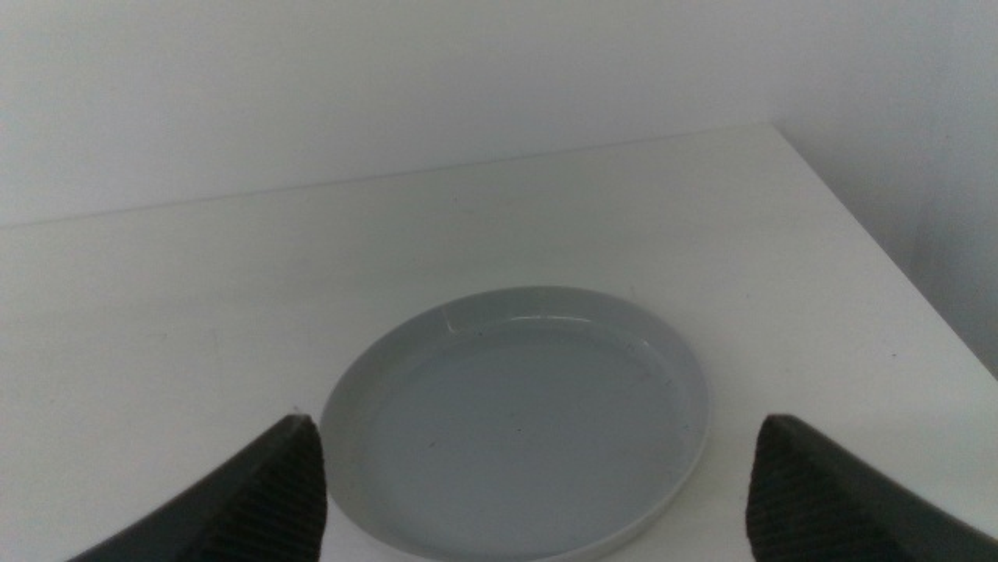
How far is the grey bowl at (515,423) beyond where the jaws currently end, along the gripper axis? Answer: ~19.7 centimeters.
